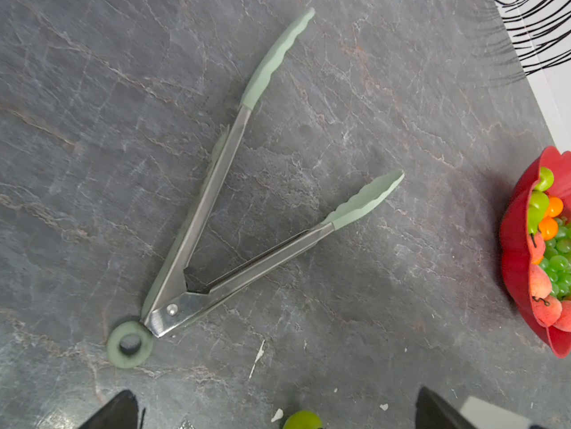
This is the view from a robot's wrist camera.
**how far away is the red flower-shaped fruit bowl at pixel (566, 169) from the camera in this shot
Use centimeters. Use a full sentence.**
The red flower-shaped fruit bowl at pixel (566, 169) lies at roughly 43.3 centimeters from the camera.

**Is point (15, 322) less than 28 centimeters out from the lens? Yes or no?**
yes

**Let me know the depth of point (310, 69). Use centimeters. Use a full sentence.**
In this image, the depth of point (310, 69) is roughly 25.6 centimeters.

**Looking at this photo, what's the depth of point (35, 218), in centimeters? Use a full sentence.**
Point (35, 218) lies at roughly 15.1 centimeters from the camera.

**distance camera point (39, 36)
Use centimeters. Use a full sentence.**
Point (39, 36) appears at a camera distance of 16.0 centimeters.

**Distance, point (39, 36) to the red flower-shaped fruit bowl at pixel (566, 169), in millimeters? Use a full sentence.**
The straight-line distance between point (39, 36) and the red flower-shaped fruit bowl at pixel (566, 169) is 591 millimeters.

